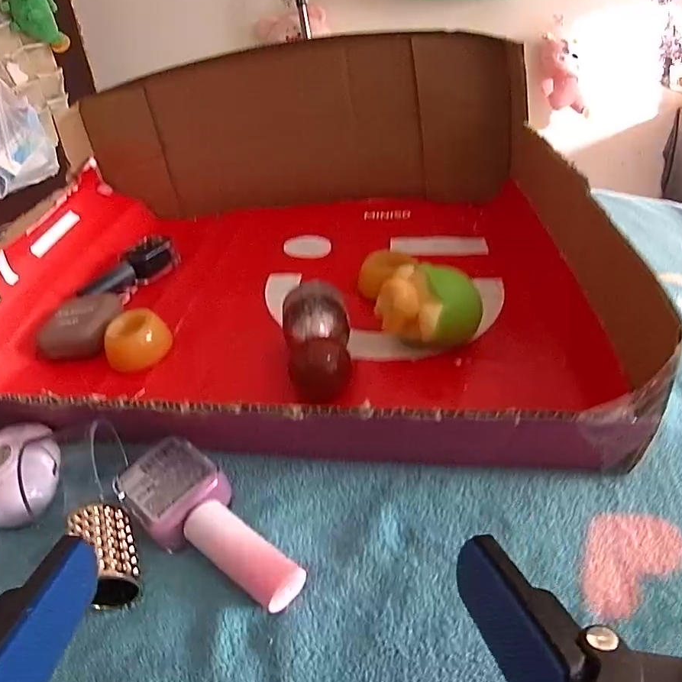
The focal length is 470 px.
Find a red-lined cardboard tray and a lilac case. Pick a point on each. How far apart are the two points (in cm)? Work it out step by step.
Red-lined cardboard tray: pixel (350, 146), depth ≈ 31.3 cm
Lilac case: pixel (172, 477), depth ≈ 16.3 cm
Offset in the image plane ≈ 24.4 cm
Depth offset = 31.3 - 16.3 = 15.0 cm
Distance = sqrt(offset in the image plane^2 + depth offset^2) = sqrt(24.4^2 + 15.0^2) = 28.6 cm
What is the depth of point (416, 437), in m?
0.14
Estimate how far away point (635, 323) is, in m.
0.13
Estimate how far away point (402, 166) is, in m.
0.31
